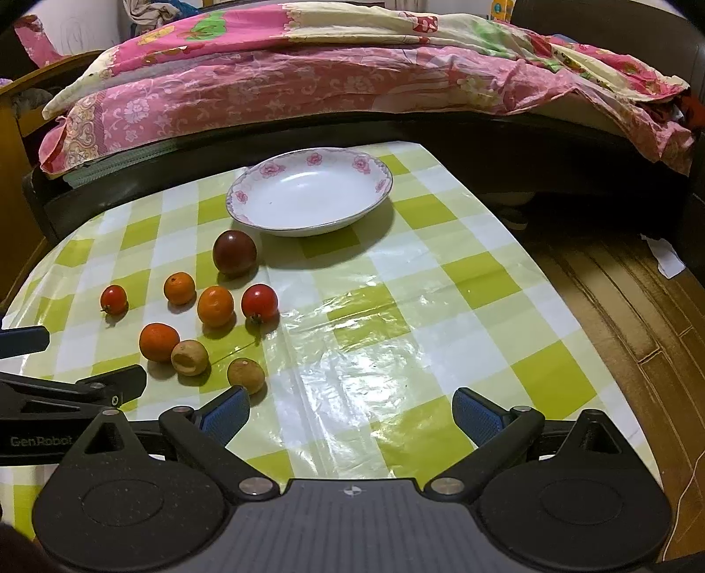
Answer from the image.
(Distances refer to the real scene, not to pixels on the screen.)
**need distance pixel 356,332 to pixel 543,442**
19 centimeters.

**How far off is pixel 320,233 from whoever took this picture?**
30 centimeters.

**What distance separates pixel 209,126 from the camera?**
38 centimeters.

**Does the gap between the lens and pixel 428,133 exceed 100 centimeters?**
No.

